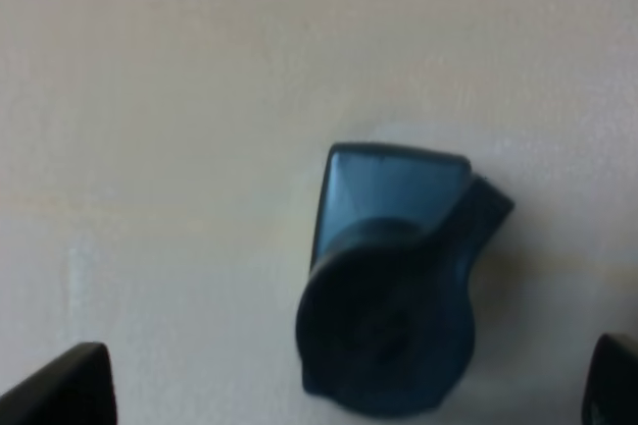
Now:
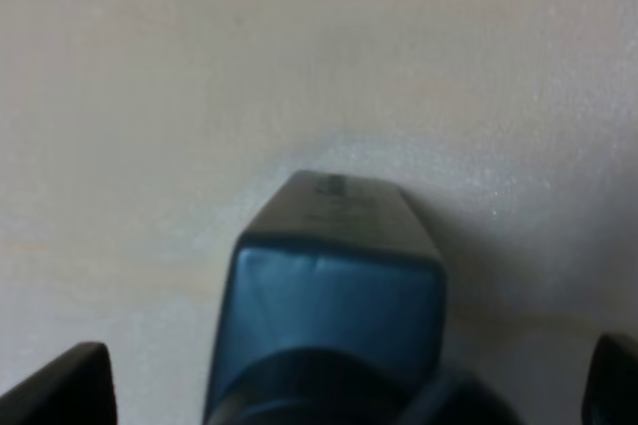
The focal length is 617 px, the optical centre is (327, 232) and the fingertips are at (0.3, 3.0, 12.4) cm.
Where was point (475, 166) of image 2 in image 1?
[496, 137]
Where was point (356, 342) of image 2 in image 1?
[412, 212]
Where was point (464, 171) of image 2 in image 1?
[487, 142]
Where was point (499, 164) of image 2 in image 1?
[516, 134]
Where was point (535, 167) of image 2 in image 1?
[545, 135]
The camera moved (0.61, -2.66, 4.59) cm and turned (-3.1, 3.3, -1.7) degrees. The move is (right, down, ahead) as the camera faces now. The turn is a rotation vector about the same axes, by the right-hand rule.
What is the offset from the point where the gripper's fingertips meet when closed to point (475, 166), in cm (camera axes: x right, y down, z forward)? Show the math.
Same point in image 1: (496, 137)
Lens distortion: small
Without the rotation = (496, 137) rotated by (3.1, -3.3, 1.7) degrees = (463, 109)
Disparity in y = 109 - 166 = -57 px
Pixels from centre = 109 - 232 = -123 px
Depth = (focal length · move down - pixels from centre · move ahead) / disparity = (617 · (-2.66) - (-123) · 4.59) / (-57) = (-1641.22 - (-564.57)) / (-57) = -1076.65 / (-57) = 18.9 cm
Right of the camera = (x - centre x) · depth / focal length = (475 - 327) · 18.9 / 617 = 4.5 cm
Down from the camera = (y - centre y) · depth / focal length = (166 - 232) · 18.9 / 617 = -2.0 cm
From the fingertips = (right, down, depth) - fingertips = (4.5, -2.0, 18.9) - (0.3, 3.0, 12.4) = (4.2, -5.0, 6.5) cm
Would the fingertips close on that exact spot? no
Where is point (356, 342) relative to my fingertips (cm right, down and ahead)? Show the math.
Same point in image 1: (412, 212)
Lens distortion: small
Without the rotation = (412, 212) rotated by (3.1, -3.3, 1.7) degrees = (377, 181)
Disparity in y = 181 - 342 = -161 px
Pixels from centre = 181 - 232 = -51 px
Depth = (focal length · move down - pixels from centre · move ahead) / disparity = (617 · (-2.66) - (-51) · 4.59) / (-161) = (-1641.22 - (-234.09)) / (-161) = -1407.13 / (-161) = 8.7 cm
Right of the camera = (x - centre x) · depth / focal length = (356 - 327) · 8.7 / 617 = 0.4 cm
Down from the camera = (y - centre y) · depth / focal length = (342 - 232) · 8.7 / 617 = 1.6 cm
From the fingertips = (right, down, depth) - fingertips = (0.4, 1.6, 8.7) - (0.3, 3.0, 12.4) = (0.1, -1.4, -3.7) cm
Would the fingertips close on that exact spot? no
